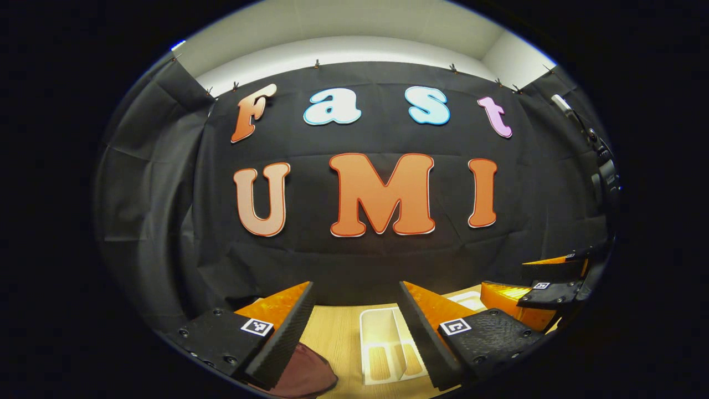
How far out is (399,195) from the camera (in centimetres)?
58.9

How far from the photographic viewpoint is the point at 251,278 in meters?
0.610

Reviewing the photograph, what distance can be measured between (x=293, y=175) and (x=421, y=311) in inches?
23.83

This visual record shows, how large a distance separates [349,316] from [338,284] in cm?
15.9

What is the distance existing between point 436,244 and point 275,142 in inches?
30.22

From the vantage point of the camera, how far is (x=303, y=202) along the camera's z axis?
607 millimetres

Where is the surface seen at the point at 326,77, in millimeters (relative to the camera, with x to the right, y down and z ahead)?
(-116, -648, 617)

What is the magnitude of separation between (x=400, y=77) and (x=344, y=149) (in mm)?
507

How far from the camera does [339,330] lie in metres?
0.459

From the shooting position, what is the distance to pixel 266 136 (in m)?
0.617

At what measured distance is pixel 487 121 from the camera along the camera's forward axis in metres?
0.553

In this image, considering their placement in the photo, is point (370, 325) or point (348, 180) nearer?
point (370, 325)

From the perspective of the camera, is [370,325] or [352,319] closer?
[370,325]

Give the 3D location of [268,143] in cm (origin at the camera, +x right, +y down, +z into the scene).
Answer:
(-33.0, -26.3, 61.6)

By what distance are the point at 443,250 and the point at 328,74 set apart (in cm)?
99.8

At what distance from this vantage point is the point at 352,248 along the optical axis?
0.603 m

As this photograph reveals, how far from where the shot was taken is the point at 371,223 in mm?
590

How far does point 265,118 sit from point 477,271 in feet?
3.872

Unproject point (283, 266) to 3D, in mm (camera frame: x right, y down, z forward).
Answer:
(-263, 284, 609)

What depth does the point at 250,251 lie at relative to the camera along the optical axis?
61.0cm
